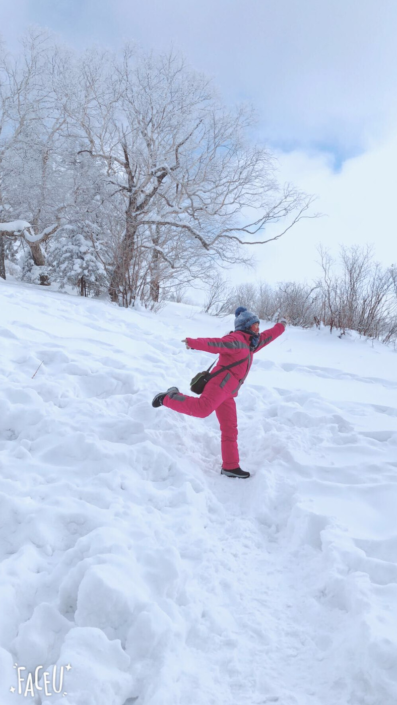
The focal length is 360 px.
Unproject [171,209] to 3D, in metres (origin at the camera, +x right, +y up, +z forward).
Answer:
(-1.07, 5.61, 14.28)

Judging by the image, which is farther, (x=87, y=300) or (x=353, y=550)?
(x=87, y=300)

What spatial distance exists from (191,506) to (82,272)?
12.6 meters

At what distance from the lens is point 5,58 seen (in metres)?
13.0

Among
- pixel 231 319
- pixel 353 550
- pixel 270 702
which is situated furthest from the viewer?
pixel 231 319

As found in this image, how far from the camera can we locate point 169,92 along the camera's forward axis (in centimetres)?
1276

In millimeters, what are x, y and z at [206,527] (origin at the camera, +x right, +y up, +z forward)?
(52, -1081, 2256)

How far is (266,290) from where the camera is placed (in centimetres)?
1753

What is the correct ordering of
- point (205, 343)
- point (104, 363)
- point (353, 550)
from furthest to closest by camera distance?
point (104, 363) → point (205, 343) → point (353, 550)

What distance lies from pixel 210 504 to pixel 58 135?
625 inches

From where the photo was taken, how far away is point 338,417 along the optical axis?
12.5ft

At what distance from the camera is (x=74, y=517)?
6.46 feet

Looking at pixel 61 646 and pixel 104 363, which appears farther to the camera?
pixel 104 363

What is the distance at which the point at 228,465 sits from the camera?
2903mm

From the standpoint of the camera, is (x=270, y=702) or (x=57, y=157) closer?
(x=270, y=702)

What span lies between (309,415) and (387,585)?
6.91 ft

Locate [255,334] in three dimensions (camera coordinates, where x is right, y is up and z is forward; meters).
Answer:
(0.51, 0.16, 3.26)

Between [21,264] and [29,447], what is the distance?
18.3 m

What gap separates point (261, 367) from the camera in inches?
229

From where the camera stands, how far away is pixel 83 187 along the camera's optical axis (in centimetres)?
1374

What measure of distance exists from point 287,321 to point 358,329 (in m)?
6.30

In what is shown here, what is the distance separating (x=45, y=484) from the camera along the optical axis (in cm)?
223

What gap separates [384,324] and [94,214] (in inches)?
429
